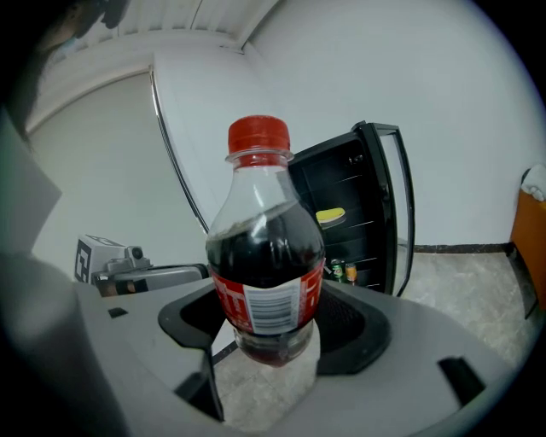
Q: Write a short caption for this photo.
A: Soda bottle in front of an open fridge
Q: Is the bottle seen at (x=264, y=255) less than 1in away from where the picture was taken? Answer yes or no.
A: No
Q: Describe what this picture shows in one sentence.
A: A gripper holds a plastic bottle of dark liquid in a white-walled room, with a small black fridge standing open behind it.
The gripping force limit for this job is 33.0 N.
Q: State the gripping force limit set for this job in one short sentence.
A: The gripping force limit is 33.0 N.
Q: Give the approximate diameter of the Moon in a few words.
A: About 3,474 kilometres
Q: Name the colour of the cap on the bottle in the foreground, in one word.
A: Red
